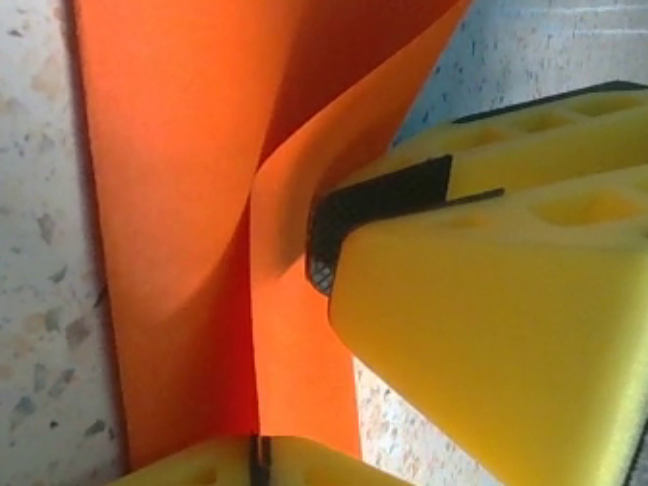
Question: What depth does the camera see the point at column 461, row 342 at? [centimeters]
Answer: It's about 8.7 cm away.

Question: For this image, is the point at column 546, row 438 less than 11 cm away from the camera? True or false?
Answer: True.

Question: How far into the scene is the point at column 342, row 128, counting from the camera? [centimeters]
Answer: It's about 11.1 cm away.

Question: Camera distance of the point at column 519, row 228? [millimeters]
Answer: Around 86 mm.

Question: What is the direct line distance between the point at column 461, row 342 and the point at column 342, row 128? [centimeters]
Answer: Approximately 3.9 cm.

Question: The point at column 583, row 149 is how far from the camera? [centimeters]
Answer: The depth is 11.8 cm.

